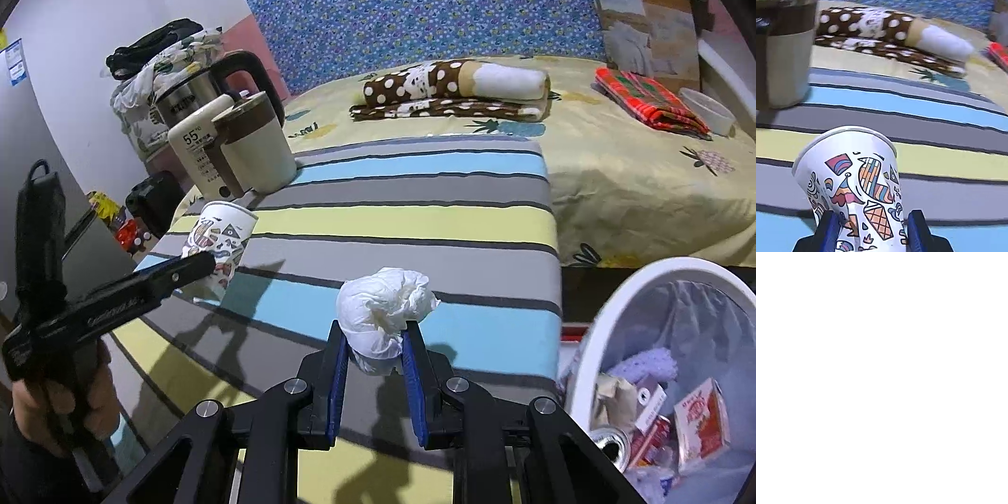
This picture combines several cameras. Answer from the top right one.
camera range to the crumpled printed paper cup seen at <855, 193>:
12cm
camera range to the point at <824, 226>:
10cm
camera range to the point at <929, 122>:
31cm
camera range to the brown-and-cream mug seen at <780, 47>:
22cm
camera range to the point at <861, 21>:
65cm
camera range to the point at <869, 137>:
14cm
